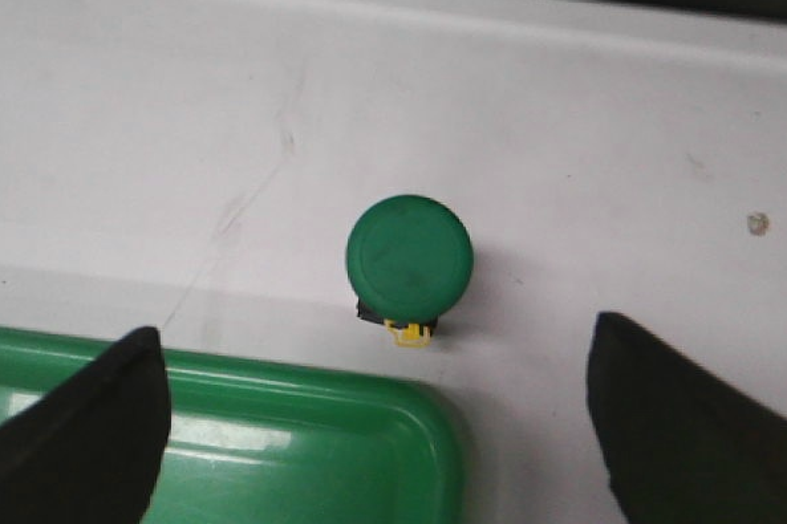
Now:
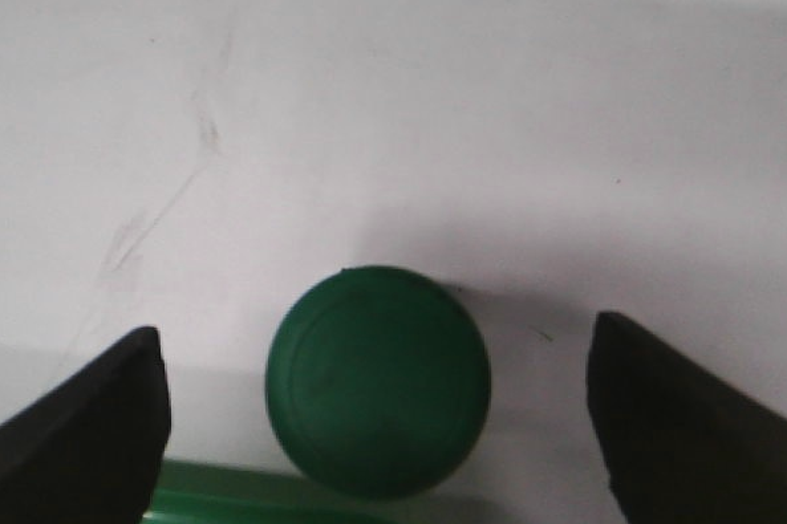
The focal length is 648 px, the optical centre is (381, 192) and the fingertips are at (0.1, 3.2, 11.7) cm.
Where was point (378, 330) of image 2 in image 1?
[409, 227]
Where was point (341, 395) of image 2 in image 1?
[389, 262]
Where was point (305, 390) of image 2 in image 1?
[369, 258]
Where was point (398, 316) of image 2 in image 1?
[421, 220]
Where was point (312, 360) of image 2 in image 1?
[373, 243]
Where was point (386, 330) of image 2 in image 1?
[414, 227]
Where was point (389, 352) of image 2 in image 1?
[416, 238]
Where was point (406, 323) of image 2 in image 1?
[425, 223]
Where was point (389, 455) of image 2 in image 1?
[415, 292]
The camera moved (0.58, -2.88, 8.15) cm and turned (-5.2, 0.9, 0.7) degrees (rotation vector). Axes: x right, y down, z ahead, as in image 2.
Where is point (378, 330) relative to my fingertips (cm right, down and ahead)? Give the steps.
In image 1: (409, 227)
Lens distortion: small
Without the rotation = (409, 227) rotated by (5.2, -0.9, -0.7) degrees = (399, 168)
Disparity in y = 168 - 330 = -162 px
Pixels from centre = 168 - 192 = -24 px
Depth = (focal length × move down - pixels from centre × move ahead) / disparity = (648 × (-2.88) - (-24) × 8.15) / (-162) = (-1866.24 - (-195.6)) / (-162) = -1670.64 / (-162) = 10.3 cm
Right of the camera = (x - centre x) × depth / focal length = (378 - 381) × 10.3 / 648 = 0.0 cm
Down from the camera = (y - centre y) × depth / focal length = (330 - 192) × 10.3 / 648 = 2.2 cm
Offset = (right, down, depth) - fingertips = (0.0, 2.2, 10.3) - (0.1, 3.2, 11.7) = (-0.1, -1.0, -1.4) cm
Between the fingers? maybe
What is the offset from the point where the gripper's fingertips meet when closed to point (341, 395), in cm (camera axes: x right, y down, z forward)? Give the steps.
In image 1: (389, 262)
Lens distortion: small
Without the rotation = (389, 262) rotated by (5.2, -0.9, -0.7) degrees = (379, 203)
Disparity in y = 203 - 395 = -192 px
Pixels from centre = 203 - 192 = 11 px
Depth = (focal length × move down - pixels from centre × move ahead) / disparity = (648 × (-2.88) - 11 × 8.15) / (-192) = (-1866.24 - 89.65) / (-192) = -1955.89 / (-192) = 10.2 cm
Right of the camera = (x - centre x) × depth / focal length = (341 - 381) × 10.2 / 648 = -0.6 cm
Down from the camera = (y - centre y) × depth / focal length = (395 - 192) × 10.2 / 648 = 3.2 cm
Offset = (right, down, depth) - fingertips = (-0.6, 3.2, 10.2) - (0.1, 3.2, 11.7) = (-0.7, 0.0, -1.5) cm
Between the fingers? yes
